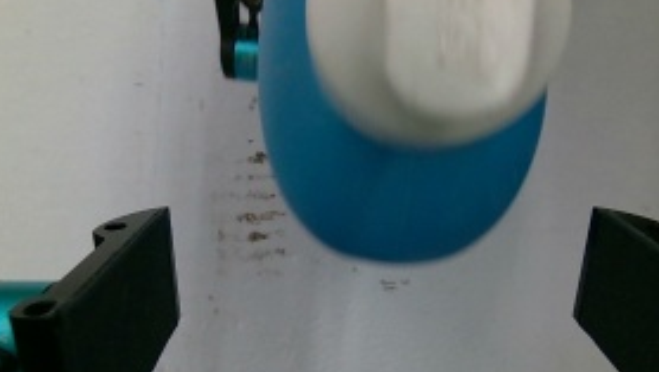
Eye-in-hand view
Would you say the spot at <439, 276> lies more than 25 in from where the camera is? no
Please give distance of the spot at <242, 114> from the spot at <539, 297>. 20.1 cm
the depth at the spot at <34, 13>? 31.5 cm
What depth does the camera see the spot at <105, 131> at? 30.6 cm
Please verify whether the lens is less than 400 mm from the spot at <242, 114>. yes
